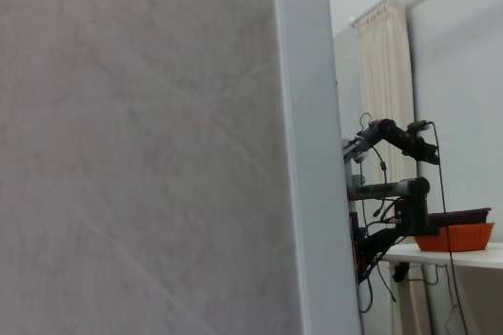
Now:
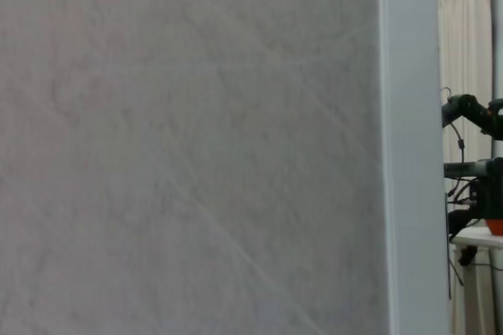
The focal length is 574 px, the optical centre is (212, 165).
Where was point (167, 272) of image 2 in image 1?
[84, 312]
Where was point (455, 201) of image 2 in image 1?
[382, 220]
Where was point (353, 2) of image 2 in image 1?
[254, 42]
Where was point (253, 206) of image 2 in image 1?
[168, 240]
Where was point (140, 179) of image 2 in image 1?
[53, 220]
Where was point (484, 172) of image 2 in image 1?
[407, 192]
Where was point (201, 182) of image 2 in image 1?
[115, 219]
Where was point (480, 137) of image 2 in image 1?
[404, 159]
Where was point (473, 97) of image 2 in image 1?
[392, 121]
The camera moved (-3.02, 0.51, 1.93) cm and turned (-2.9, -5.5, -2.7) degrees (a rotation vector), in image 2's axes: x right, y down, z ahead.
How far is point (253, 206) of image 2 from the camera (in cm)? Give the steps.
Match in image 1: (168, 240)
Lens distortion: small
Without the rotation = (168, 240) rotated by (2.9, 5.5, 2.7) degrees = (220, 210)
Disparity in x = 220 - 253 = -33 px
Pixels from centre = 220 - 212 = 8 px
Depth = (focal length * move right - pixels from centre * move ahead) / disparity = (574 * (-3.02) - 8 * 1.93) / (-33) = (-1733.48 - 15.44) / (-33) = -1748.92 / (-33) = 53.0 cm
